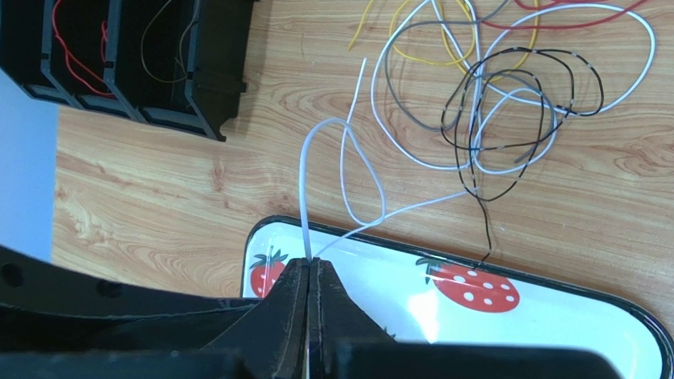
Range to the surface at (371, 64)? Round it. 41cm
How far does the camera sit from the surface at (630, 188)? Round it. 32cm
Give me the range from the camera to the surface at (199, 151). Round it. 51cm
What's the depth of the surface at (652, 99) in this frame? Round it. 31cm
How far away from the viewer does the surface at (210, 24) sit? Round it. 41cm
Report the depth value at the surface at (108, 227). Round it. 60cm
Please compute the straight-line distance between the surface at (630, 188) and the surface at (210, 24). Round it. 35cm
